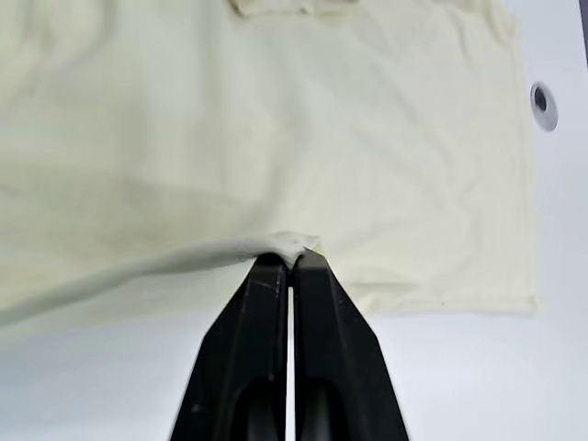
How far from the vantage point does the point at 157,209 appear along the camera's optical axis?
147 mm

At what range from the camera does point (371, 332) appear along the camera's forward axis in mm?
64

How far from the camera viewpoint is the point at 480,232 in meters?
0.260

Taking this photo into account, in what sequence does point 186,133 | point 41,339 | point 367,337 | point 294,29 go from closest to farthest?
1. point 367,337
2. point 41,339
3. point 186,133
4. point 294,29

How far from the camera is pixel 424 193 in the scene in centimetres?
23.3

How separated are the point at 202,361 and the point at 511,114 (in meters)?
0.394

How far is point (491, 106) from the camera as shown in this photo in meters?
0.292

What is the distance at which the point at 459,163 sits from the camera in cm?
26.0

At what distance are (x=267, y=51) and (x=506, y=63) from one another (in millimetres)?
299

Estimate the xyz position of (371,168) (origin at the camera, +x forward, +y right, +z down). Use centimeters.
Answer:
(21.4, 6.1, -5.2)

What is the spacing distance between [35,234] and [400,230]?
21.8cm

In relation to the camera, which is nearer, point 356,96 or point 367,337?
point 367,337

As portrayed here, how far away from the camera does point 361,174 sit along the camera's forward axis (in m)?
0.210

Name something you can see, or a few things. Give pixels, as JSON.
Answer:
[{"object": "fabric", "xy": [292, 244]}]

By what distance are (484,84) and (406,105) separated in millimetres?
126

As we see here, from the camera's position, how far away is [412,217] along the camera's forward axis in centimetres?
22.5

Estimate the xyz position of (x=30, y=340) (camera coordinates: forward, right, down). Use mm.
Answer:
(112, -107, 42)

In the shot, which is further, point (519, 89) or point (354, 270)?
point (519, 89)
